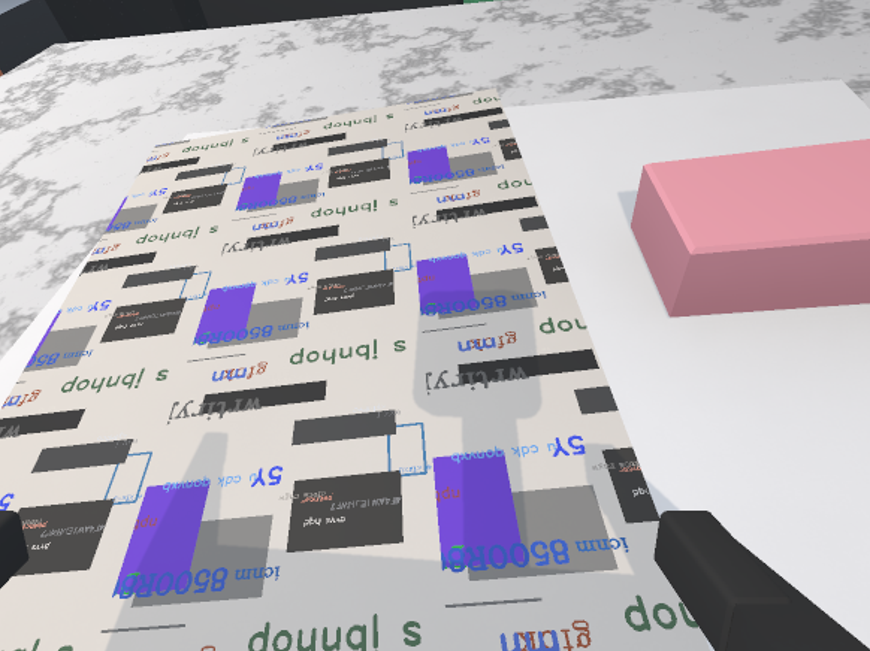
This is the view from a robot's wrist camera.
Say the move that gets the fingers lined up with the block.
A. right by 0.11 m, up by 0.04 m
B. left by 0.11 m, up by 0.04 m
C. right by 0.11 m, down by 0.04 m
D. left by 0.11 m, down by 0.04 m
A. right by 0.11 m, up by 0.04 m
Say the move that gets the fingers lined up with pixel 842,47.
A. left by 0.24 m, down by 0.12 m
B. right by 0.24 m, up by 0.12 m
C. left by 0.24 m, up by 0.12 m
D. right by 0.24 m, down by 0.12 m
B. right by 0.24 m, up by 0.12 m
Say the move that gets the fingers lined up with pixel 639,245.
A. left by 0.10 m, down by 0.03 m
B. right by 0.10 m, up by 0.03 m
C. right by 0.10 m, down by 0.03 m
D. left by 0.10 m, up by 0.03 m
B. right by 0.10 m, up by 0.03 m
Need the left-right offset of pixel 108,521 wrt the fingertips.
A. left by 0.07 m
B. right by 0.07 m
A. left by 0.07 m
